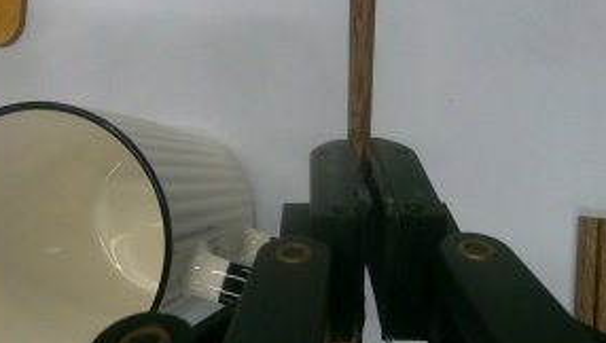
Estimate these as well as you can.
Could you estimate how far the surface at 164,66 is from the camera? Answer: 0.236 m.
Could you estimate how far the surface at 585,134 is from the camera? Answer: 0.202 m.
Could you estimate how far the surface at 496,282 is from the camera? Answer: 0.064 m.
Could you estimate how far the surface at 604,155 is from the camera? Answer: 0.201 m.
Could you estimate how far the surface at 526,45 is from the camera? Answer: 0.206 m.
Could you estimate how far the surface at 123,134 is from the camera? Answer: 0.137 m.
